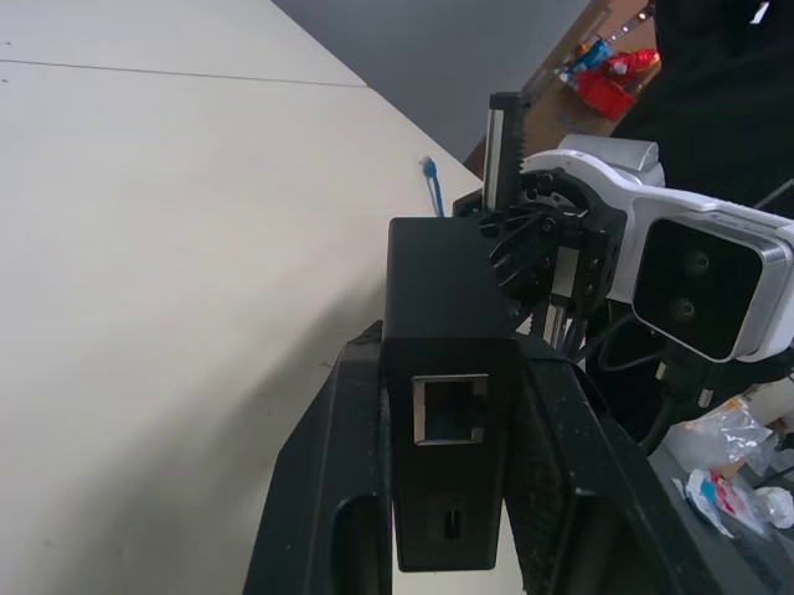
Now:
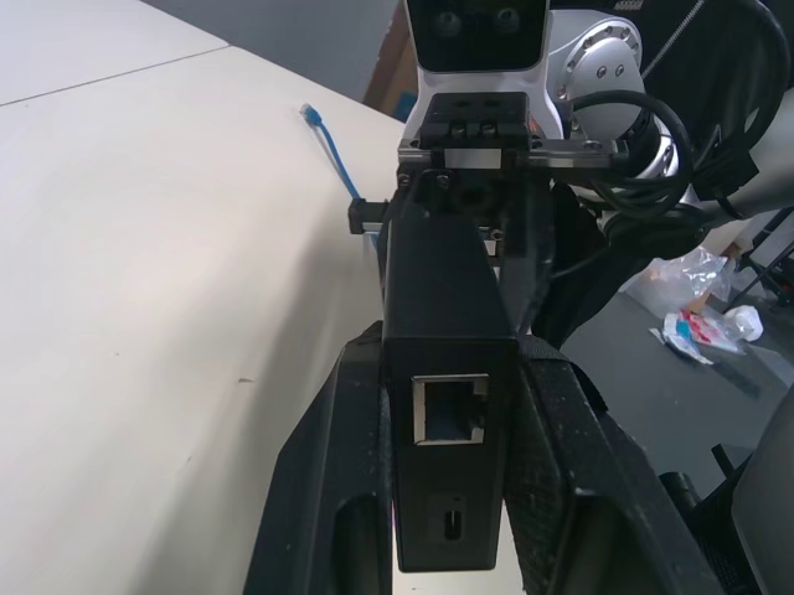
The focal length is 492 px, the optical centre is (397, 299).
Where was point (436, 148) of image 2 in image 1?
moved
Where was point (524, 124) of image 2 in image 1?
moved
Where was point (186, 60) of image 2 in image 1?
[332, 88]
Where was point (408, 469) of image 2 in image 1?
on the gripper
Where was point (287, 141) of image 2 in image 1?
[401, 182]
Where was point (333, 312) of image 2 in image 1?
hidden
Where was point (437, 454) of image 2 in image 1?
on the gripper
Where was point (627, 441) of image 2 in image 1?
on the gripper
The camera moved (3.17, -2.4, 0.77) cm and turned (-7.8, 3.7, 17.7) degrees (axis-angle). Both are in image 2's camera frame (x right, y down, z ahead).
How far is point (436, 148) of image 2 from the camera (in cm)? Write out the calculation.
In image 1: it moved, so can't triangulate
Depth ≈ 15.8 cm
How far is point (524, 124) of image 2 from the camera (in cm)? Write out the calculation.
In image 1: it moved, so can't triangulate
Depth ≈ 15.3 cm
